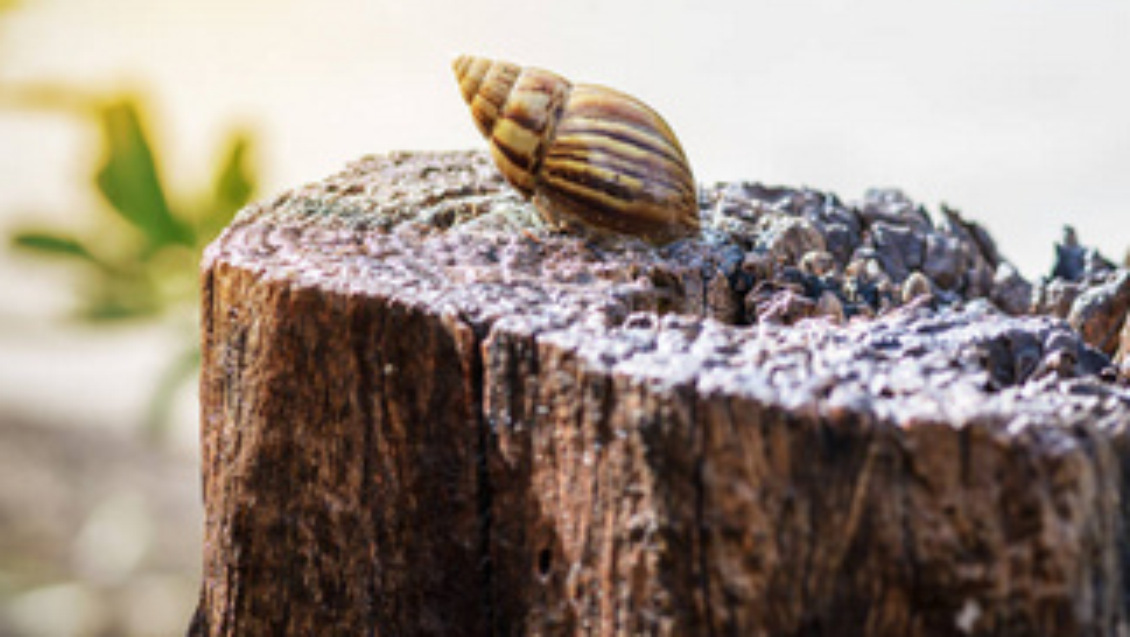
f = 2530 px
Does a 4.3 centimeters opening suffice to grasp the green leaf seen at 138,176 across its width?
Yes

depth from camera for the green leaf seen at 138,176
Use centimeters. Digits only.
78.3

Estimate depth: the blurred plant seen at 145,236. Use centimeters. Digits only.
79.6

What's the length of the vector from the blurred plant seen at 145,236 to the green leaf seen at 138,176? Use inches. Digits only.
0.9

